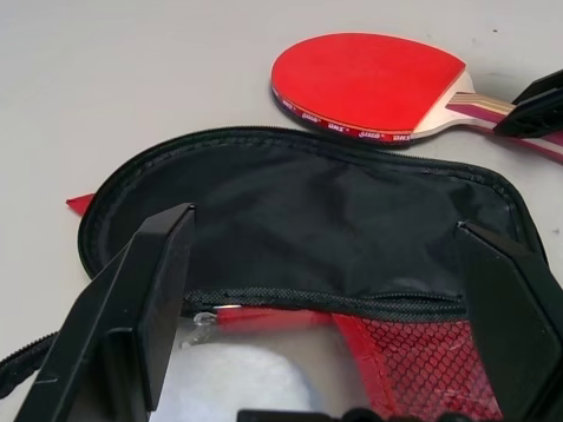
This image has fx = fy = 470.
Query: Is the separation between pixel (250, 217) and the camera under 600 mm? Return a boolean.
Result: true
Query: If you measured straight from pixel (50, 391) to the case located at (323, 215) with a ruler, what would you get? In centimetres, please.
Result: 21.0 cm
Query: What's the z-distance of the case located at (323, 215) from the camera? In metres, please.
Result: 0.267 m
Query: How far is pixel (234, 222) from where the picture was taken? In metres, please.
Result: 0.268 m
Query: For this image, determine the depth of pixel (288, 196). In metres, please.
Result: 0.278 m
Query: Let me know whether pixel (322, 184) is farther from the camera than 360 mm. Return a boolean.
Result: false
